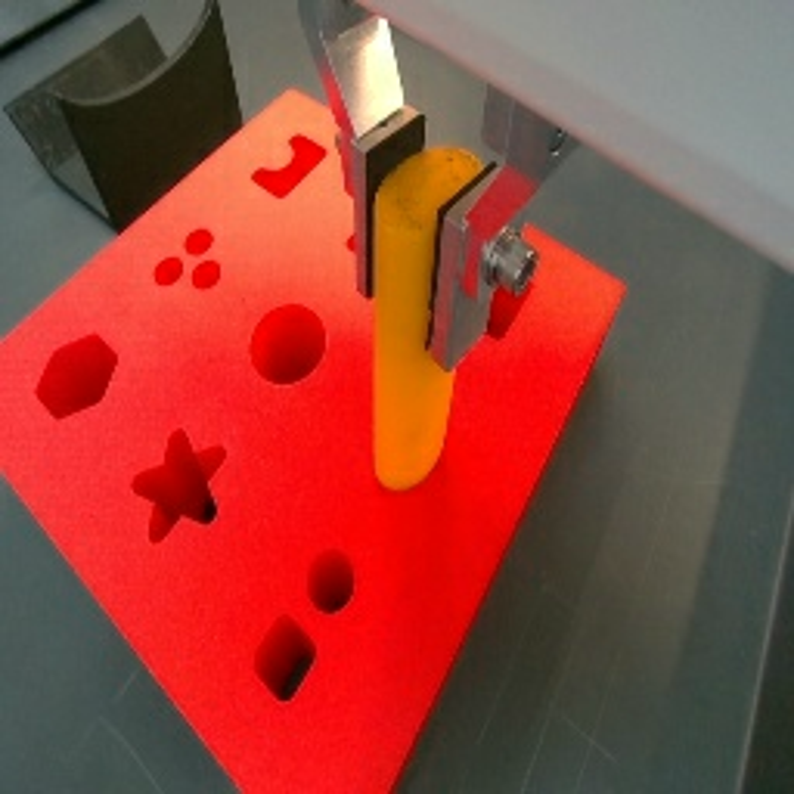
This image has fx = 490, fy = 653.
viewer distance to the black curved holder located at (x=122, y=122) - 30 centimetres
